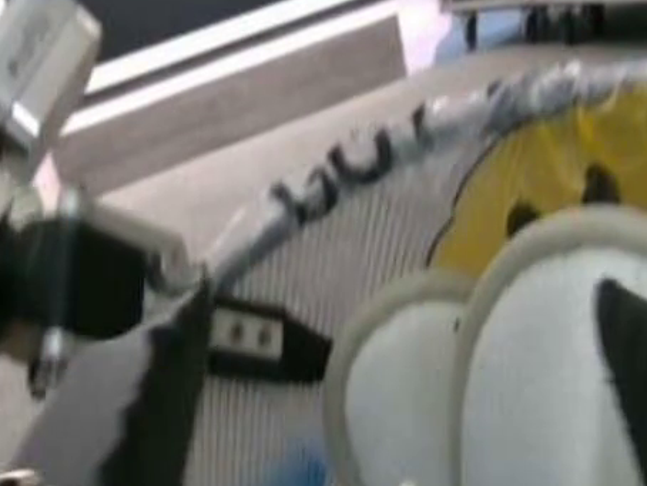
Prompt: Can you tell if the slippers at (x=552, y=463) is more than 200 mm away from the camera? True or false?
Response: False

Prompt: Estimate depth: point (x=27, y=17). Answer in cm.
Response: 20 cm

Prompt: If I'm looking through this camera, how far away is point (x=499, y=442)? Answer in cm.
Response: 16 cm

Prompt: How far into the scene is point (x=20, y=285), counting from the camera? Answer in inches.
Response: 7 in

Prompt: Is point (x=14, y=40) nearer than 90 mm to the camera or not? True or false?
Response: False

